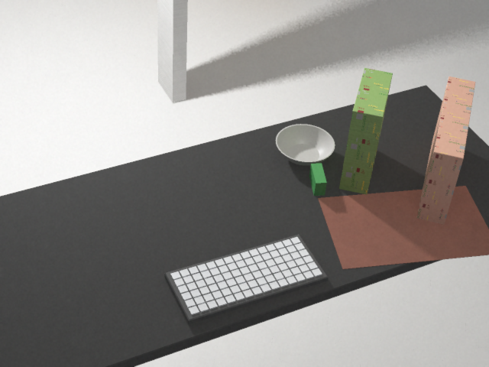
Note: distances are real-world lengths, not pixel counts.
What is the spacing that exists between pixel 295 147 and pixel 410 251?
1.285 ft

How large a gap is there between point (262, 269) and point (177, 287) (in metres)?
0.177

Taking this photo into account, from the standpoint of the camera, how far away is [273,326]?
2602mm

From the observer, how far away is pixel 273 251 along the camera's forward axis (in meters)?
1.849

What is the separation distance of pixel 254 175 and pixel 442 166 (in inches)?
16.82

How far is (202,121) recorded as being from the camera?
3.285m

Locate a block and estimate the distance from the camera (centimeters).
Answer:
[318,180], 199.0 centimeters

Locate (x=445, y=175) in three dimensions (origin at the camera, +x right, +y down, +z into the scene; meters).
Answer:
(0.417, -0.017, 1.874)

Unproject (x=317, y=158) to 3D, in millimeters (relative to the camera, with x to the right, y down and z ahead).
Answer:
(169, -58, 2095)

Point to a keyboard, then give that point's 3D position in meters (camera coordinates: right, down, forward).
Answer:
[244, 278], at (0.001, 0.189, 1.794)

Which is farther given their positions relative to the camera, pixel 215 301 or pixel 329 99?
pixel 329 99

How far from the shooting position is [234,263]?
1819mm

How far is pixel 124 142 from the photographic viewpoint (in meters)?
3.171

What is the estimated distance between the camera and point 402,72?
3.591 m

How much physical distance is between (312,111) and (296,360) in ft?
3.761

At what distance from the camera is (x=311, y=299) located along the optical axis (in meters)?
1.793

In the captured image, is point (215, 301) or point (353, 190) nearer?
point (215, 301)

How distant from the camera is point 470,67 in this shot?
364.3cm

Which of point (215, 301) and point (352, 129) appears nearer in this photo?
point (215, 301)
